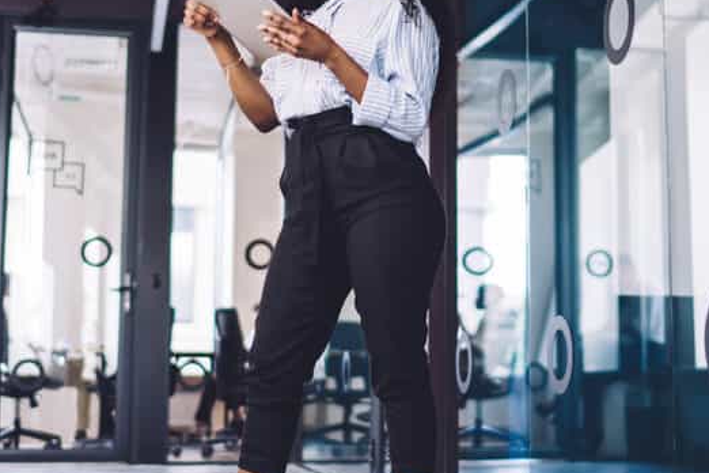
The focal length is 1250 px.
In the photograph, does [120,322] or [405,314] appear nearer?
[405,314]

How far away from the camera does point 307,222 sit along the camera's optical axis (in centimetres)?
225

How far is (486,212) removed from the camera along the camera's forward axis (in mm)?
3509

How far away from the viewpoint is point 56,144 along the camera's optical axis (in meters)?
7.19

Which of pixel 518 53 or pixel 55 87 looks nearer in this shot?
pixel 518 53

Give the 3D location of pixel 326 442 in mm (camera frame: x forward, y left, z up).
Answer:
(6474, 141, -1056)

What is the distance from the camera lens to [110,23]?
735 centimetres

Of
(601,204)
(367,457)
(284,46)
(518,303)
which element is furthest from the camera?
(367,457)

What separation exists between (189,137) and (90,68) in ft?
2.27

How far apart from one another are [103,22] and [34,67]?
0.47 m

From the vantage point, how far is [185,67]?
7.41m

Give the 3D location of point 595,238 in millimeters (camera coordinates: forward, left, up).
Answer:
(2668, -519, -5)

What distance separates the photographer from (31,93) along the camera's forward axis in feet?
23.7

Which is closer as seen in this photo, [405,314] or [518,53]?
[405,314]

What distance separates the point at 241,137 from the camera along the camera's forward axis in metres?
7.50

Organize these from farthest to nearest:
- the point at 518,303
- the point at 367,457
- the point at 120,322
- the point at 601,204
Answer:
the point at 120,322
the point at 367,457
the point at 518,303
the point at 601,204

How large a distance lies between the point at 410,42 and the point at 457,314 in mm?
1547

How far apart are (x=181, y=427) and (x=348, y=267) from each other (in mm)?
5696

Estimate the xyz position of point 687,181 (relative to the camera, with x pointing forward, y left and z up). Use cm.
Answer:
(221, -60, 10)

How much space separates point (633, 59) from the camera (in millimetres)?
2461

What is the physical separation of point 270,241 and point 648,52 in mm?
5312

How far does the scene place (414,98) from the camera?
2.23 meters

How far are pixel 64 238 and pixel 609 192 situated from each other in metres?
5.08
